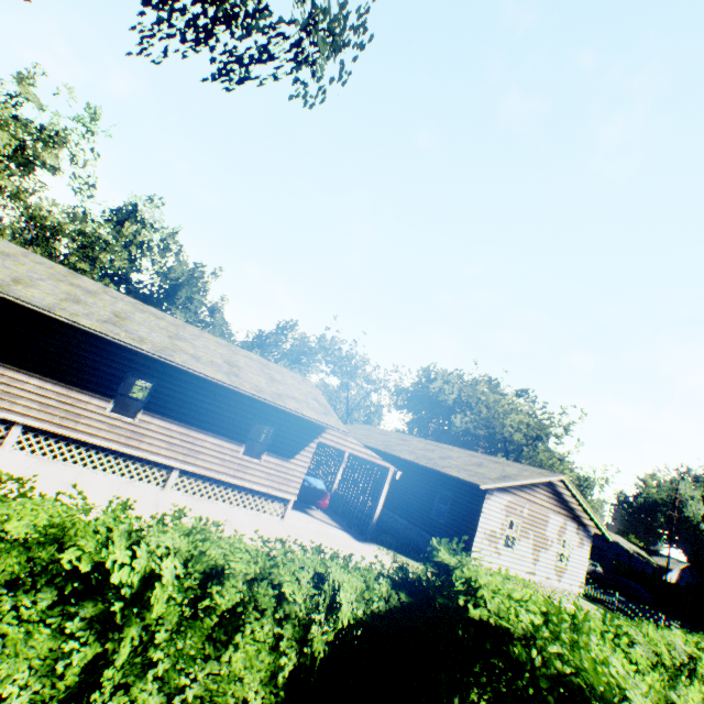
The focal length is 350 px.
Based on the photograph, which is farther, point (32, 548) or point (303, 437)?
point (303, 437)

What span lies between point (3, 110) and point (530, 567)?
40.7m

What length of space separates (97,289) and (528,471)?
23.8 m

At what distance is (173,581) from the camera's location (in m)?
4.16

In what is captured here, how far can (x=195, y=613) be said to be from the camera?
168 inches

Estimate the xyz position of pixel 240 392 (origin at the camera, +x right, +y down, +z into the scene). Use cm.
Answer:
(-464, 167, 1463)

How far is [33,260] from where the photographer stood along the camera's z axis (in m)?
14.7

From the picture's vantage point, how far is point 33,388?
1149cm

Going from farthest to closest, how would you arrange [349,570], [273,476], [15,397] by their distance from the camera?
[273,476], [15,397], [349,570]

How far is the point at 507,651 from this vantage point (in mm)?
4141

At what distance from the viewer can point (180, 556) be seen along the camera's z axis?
165 inches

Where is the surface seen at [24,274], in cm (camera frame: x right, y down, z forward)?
(-1166, -276, 1254)

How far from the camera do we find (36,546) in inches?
142

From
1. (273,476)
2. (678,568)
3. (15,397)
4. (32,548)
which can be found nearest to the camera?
(32,548)

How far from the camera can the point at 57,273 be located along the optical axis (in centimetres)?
1473

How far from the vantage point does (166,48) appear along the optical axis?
32.7ft

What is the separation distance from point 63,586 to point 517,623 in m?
5.35

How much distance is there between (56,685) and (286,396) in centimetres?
1223

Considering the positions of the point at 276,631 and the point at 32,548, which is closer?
the point at 32,548

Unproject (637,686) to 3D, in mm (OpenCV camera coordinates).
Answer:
(3084, 3619, 3803)

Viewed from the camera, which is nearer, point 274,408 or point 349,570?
point 349,570

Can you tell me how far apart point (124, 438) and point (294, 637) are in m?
10.8

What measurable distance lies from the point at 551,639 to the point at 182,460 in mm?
12810
